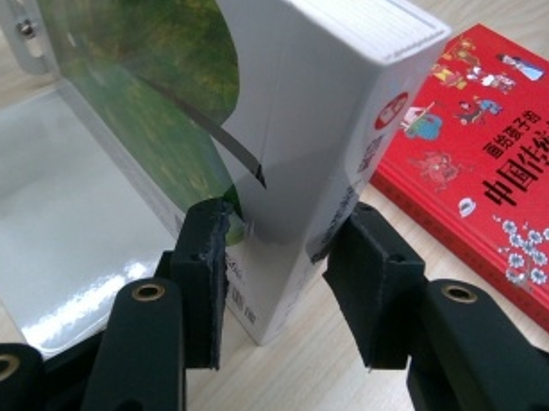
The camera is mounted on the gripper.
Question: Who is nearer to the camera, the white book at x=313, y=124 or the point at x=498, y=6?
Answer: the white book at x=313, y=124

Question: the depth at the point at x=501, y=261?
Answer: 17.8 centimeters

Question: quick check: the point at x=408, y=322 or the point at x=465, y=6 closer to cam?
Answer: the point at x=408, y=322

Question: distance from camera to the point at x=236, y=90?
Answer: 7.3 centimeters

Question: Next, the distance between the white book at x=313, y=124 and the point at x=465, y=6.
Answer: 34.1 centimeters

